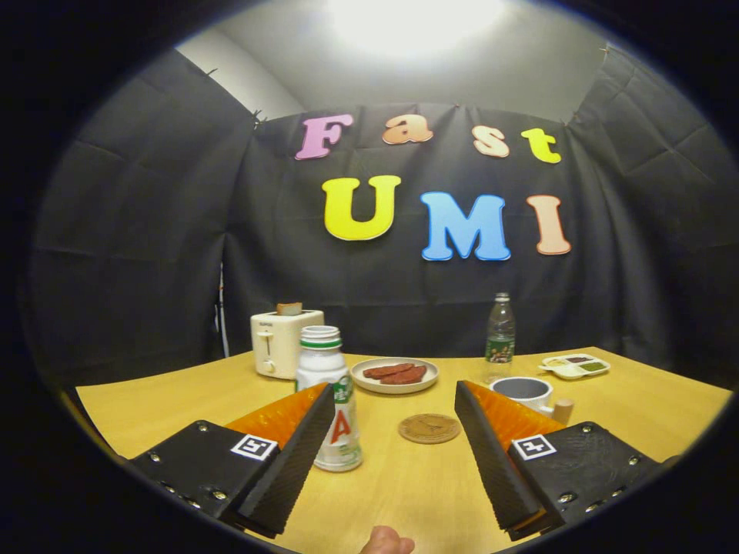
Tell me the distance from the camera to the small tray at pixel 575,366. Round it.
41 centimeters.
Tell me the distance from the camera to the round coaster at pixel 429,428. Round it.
27 centimeters.
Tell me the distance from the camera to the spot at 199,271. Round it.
85 centimeters.
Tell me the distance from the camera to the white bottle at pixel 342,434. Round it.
19 centimeters.
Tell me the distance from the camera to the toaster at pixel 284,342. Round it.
50 centimeters.
